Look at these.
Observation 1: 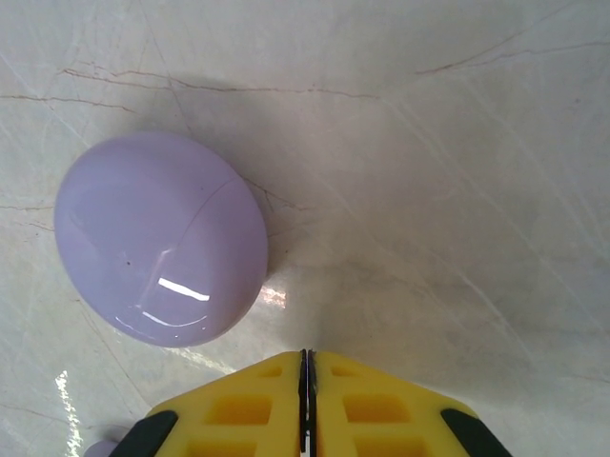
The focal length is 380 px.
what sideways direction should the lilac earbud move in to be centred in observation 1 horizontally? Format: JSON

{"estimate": "right"}

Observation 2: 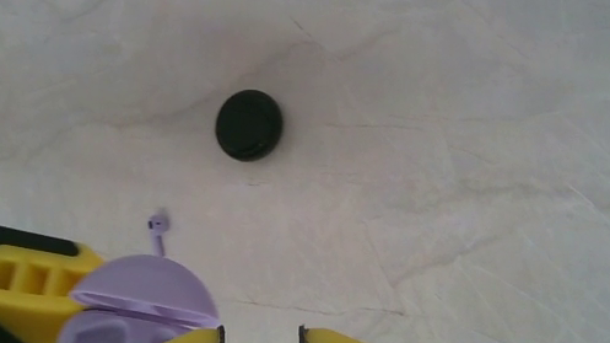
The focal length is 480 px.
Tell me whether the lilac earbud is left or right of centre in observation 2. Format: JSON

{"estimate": "left"}

